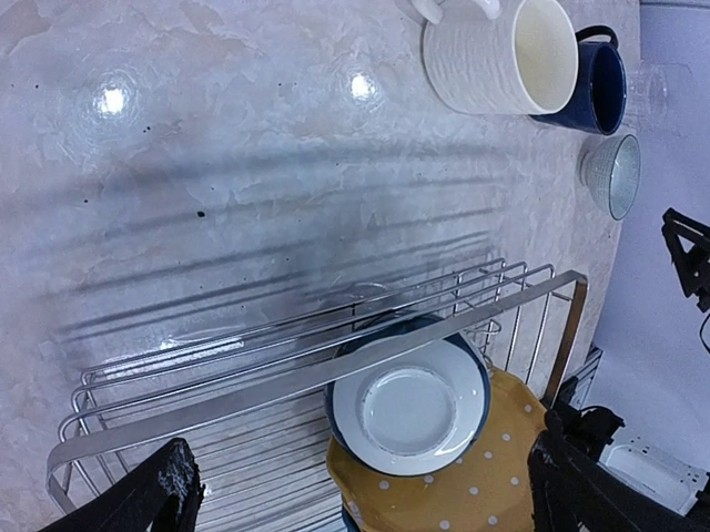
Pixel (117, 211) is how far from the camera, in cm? 20.1 cm
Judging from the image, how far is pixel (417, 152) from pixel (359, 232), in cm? 7.9 cm
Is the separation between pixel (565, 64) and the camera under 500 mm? yes
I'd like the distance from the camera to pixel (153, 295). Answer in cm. 23.0 cm
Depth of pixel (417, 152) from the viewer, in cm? 30.0 cm
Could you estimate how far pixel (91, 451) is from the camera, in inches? 4.9 in
